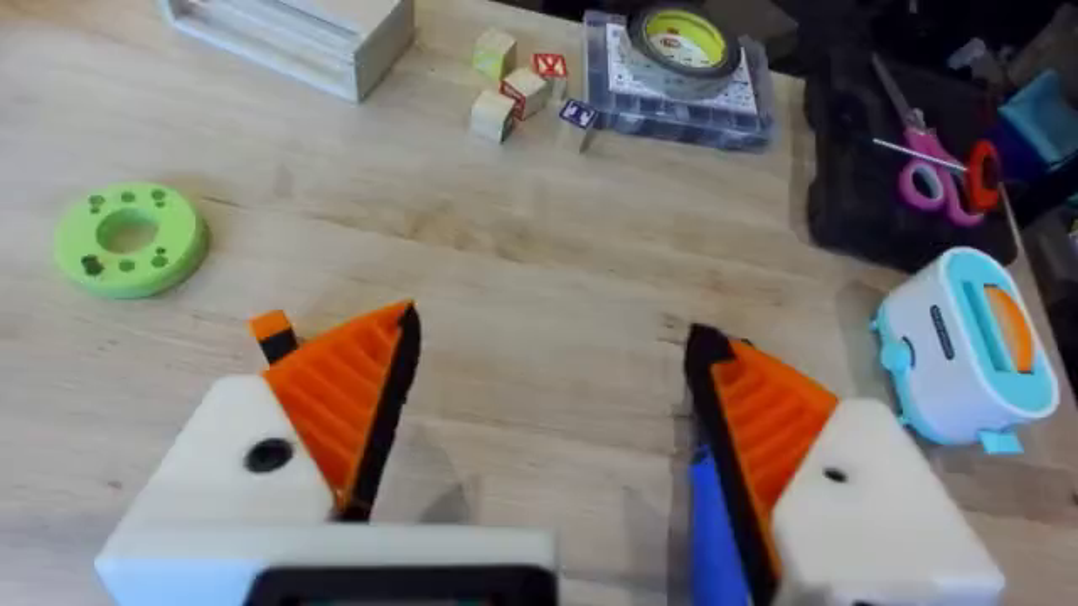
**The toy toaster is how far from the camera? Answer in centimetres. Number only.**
43.0

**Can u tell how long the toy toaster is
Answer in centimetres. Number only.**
14.0

